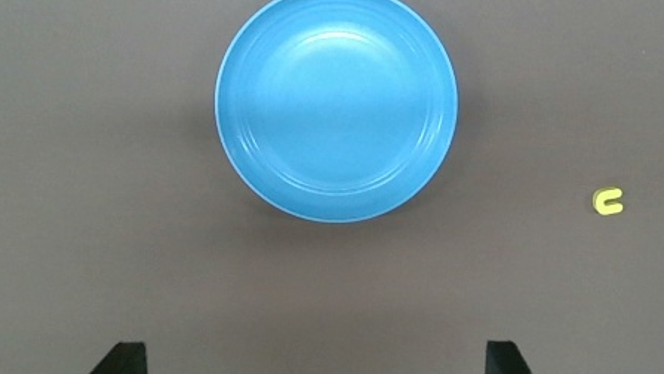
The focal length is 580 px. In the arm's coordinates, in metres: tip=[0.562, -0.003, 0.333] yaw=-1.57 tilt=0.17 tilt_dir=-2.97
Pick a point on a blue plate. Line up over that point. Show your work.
Blue plate: pixel (338, 97)
Going straight down, the gripper lands at: (330, 111)
Gap right in the image ~ 0.008 m
Gap up in the image ~ 0.011 m
Image right, in the arm's axes = (cos(yaw), sin(yaw)) = (cos(-1.57), sin(-1.57)) = (0.001, -1.000)
Image up, in the arm's axes = (-sin(yaw), cos(yaw)) = (1.000, 0.001)
Move = gap right * image right + gap up * image up = 0.008 * (0.001, -1.000) + 0.011 * (1.000, 0.001) = (0.011, -0.008) m
Target = tip + move = (0.562, -0.003) + (0.011, -0.008) = (0.573, -0.011) m
Distance to move = sqrt(0.011**2 + (-0.008)**2) = 0.014 m
Lined up to begin with (within 0.02 m)? 0.014 < 0.02, so yes
